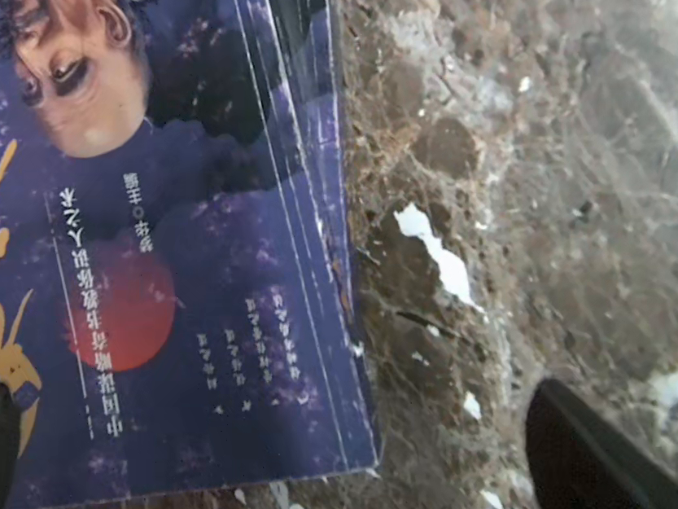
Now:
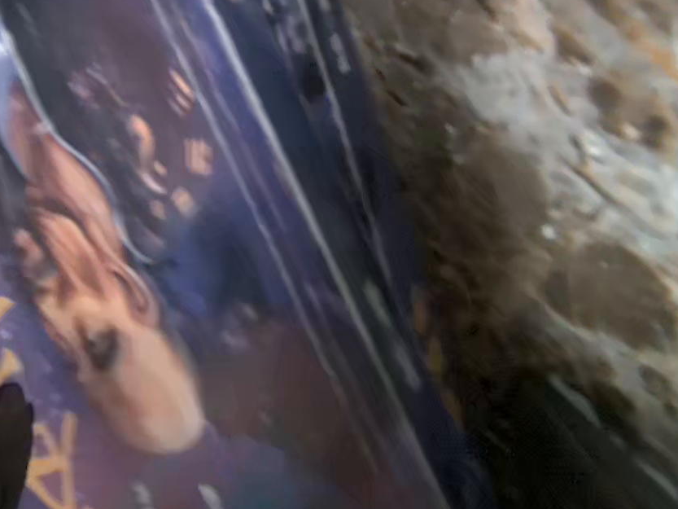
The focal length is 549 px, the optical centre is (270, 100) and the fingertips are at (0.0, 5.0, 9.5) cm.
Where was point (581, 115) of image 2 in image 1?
[446, 47]
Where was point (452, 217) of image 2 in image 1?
[370, 104]
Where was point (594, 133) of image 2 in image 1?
[451, 57]
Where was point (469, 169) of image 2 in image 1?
[385, 75]
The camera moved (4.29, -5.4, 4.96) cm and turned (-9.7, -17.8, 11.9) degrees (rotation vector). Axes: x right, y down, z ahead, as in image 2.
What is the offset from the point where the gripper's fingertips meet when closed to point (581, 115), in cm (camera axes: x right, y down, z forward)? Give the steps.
Same point in image 1: (446, 47)
Lens distortion: small
Without the rotation = (446, 47) rotated by (9.7, 17.8, -11.9) degrees = (644, -131)
Parallax in y = -131 - 115 = -246 px
Pixels from centre = -131 - 100 = -231 px
Depth = (focal length * move down - pixels from centre * move ahead) / parallax = (549 * (-5.4) - (-231) * 4.96) / (-246) = (-2964.6 - (-1145.76)) / (-246) = -1818.84 / (-246) = 7.4 cm
Right of the camera = (x - centre x) * depth / focal length = (581 - 270) * 7.4 / 549 = 4.2 cm
Down from the camera = (y - centre y) * depth / focal length = (115 - 100) * 7.4 / 549 = 0.2 cm
From the fingertips = (right, down, depth) - fingertips = (4.2, 0.2, 7.4) - (0.0, 5.0, 9.5) = (4.2, -4.8, -2.1) cm
Would the fingertips close on that exact spot? no
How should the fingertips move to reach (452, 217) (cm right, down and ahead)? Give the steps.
Same point in image 1: (370, 104)
Lens distortion: small
Without the rotation = (370, 104) rotated by (9.7, 17.8, -11.9) degrees = (554, -38)
Parallax in y = -38 - 217 = -255 px
Pixels from centre = -38 - 100 = -138 px
Depth = (focal length * move down - pixels from centre * move ahead) / parallax = (549 * (-5.4) - (-138) * 4.96) / (-255) = (-2964.6 - (-684.48)) / (-255) = -2280.12 / (-255) = 8.9 cm
Right of the camera = (x - centre x) * depth / focal length = (452 - 270) * 8.9 / 549 = 3.0 cm
Down from the camera = (y - centre y) * depth / focal length = (217 - 100) * 8.9 / 549 = 1.9 cm
From the fingertips = (right, down, depth) - fingertips = (3.0, 1.9, 8.9) - (0.0, 5.0, 9.5) = (3.0, -3.1, -0.6) cm
Would the fingertips close on that exact spot? no
